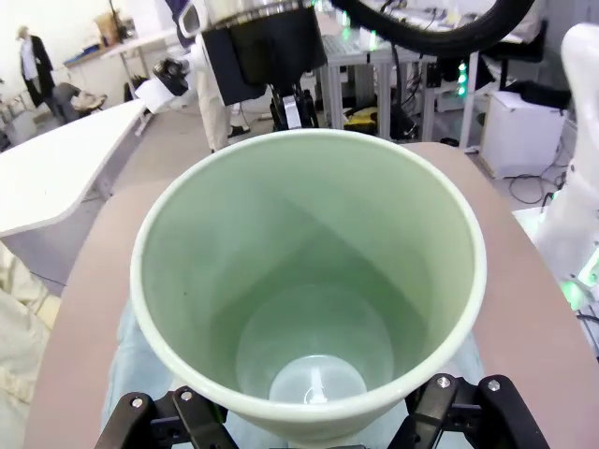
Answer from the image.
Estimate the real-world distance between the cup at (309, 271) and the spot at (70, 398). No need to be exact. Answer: Roughly 0.30 m.
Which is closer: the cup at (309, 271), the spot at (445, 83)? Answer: The cup at (309, 271).
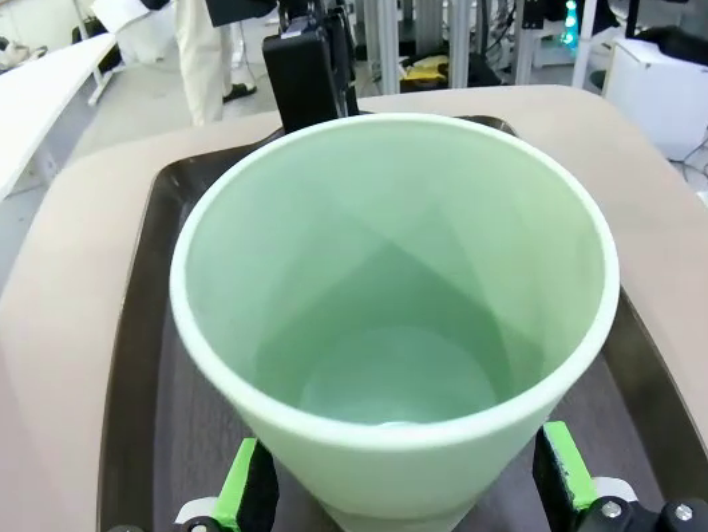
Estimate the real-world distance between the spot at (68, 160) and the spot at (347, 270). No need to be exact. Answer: Roughly 2.69 m.
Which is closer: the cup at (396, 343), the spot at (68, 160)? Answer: The cup at (396, 343).
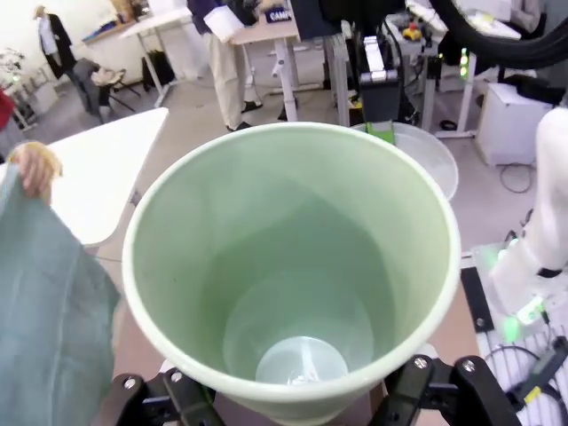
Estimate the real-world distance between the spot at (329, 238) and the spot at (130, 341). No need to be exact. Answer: Roughly 0.49 m.
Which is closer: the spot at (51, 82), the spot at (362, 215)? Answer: The spot at (362, 215).
